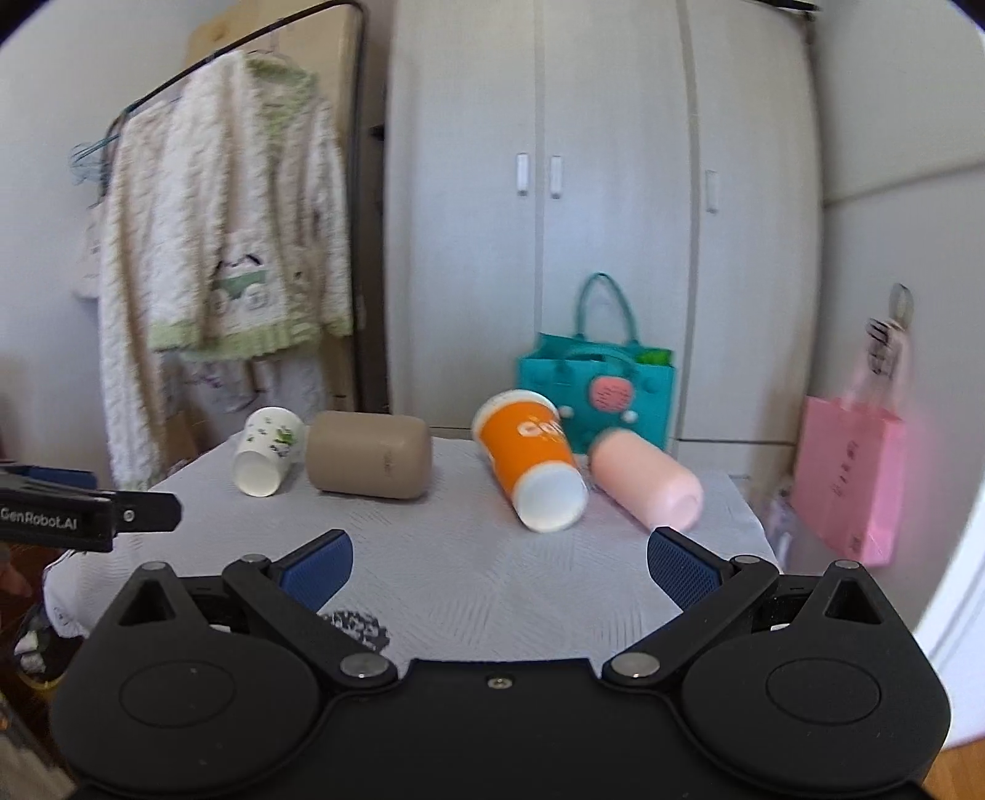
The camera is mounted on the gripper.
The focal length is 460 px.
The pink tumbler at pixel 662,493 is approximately 5.9 centimeters in width.
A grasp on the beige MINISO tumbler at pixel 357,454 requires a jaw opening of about 7.2 centimeters.
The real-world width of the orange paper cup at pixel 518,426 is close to 6.8 centimeters.
